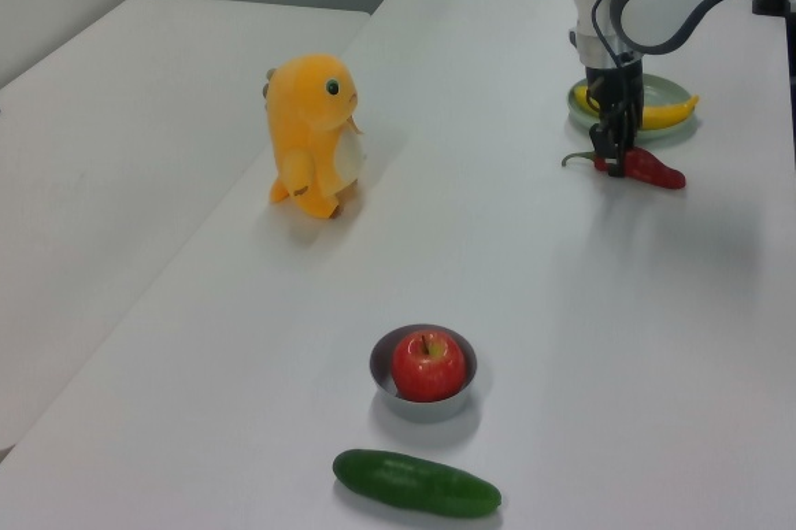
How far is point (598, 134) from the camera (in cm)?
116.6
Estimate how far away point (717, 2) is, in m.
0.939
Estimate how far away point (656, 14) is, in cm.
96.3
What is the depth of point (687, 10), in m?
0.952
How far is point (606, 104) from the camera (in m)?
1.164
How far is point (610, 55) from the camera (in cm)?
111.5
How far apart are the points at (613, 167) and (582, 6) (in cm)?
25.2
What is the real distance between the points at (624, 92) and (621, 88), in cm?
0.8
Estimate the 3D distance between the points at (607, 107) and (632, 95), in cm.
3.6
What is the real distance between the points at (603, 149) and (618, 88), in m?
0.098
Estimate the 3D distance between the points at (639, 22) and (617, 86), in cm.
17.7
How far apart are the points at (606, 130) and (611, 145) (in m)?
0.031
